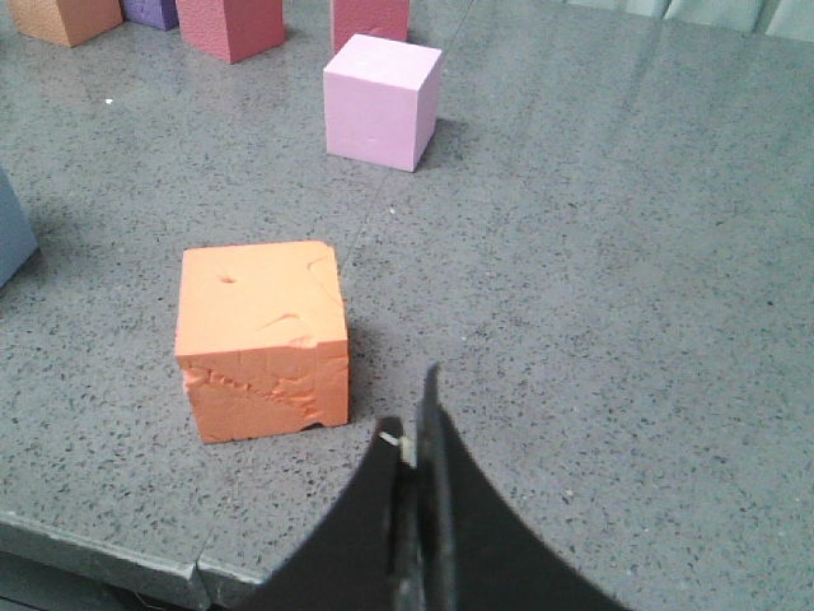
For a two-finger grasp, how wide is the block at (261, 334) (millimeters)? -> 62 millimeters
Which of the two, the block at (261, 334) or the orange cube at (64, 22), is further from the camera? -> the orange cube
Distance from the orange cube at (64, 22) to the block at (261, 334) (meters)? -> 0.414 meters
